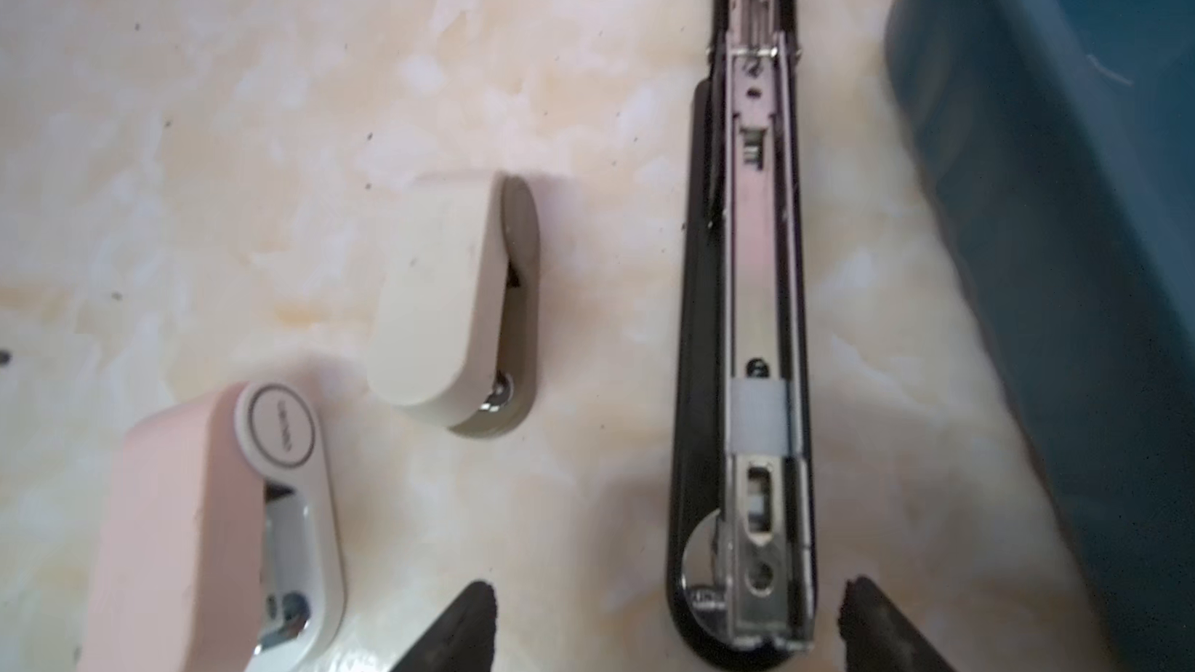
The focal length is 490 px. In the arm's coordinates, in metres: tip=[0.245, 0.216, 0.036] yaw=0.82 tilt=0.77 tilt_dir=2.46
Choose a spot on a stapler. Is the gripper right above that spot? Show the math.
Stapler: at (765, 345)
Spot straight below the gripper: (667, 584)
Offset right in the image ~ 0.024 m
Offset up in the image ~ 0.049 m
Image right, in the arm's axes = (cos(yaw), sin(yaw)) = (cos(0.82), sin(0.82)) = (0.682, 0.731)
Image up, in the arm's axes = (-sin(yaw), cos(yaw)) = (-0.731, 0.682)
Move = offset right * image right + offset up * image up = 0.024 * (0.682, 0.731) + 0.049 * (-0.731, 0.682) = (-0.019, 0.051) m
Goal = tip + move = (0.245, 0.216) + (-0.019, 0.051) = (0.226, 0.267) m
Distance to move = sqrt((-0.019)**2 + 0.051**2) = 0.054 m
Lined up (within 0.02 m)? 0.054 >= 0.02, so no
